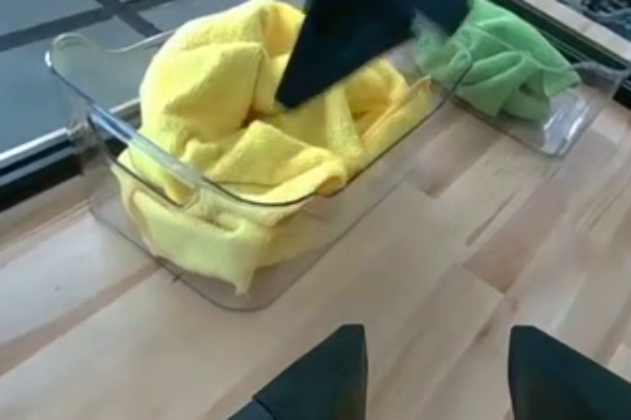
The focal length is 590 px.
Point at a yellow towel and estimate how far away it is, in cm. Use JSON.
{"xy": [279, 156], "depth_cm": 31.7}
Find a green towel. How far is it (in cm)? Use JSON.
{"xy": [518, 73], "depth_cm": 54.8}
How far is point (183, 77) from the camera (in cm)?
32.6
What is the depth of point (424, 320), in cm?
40.2
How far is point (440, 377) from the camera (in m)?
0.376
